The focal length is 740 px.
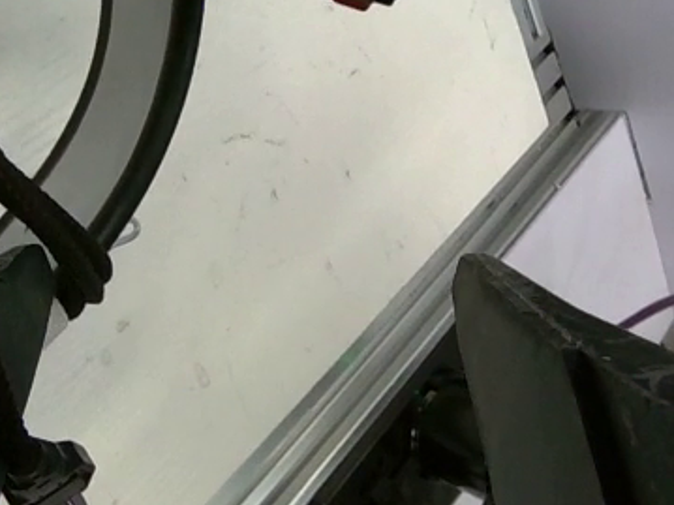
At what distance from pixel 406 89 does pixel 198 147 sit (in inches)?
5.73

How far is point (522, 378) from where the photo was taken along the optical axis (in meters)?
0.11

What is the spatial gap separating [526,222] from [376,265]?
15.2 cm

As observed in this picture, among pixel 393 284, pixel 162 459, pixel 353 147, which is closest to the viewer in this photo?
pixel 162 459

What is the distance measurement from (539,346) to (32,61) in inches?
9.57

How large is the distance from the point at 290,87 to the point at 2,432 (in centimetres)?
27.1

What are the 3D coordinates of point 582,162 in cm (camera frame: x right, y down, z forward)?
(18.5, -6.9, 56.8)

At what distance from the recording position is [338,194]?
401 mm

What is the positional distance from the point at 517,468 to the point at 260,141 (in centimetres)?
26.6

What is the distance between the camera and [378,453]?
0.45 meters

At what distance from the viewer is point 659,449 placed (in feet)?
0.24

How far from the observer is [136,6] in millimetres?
186

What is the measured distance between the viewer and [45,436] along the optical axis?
307 mm

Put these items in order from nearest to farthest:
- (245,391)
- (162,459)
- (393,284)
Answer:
(162,459) → (245,391) → (393,284)

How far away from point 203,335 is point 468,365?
0.747ft

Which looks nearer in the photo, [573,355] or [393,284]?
[573,355]

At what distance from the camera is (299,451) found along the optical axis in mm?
413

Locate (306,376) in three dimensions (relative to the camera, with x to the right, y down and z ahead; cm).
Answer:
(-1.7, 6.6, 40.6)

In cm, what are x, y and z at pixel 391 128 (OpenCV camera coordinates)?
(3.1, -7.1, 42.2)

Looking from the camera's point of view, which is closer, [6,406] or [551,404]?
[551,404]

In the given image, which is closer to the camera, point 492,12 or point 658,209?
point 492,12

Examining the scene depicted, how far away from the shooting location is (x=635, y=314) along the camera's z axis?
25.93 inches

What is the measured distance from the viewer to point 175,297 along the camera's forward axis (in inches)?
13.39
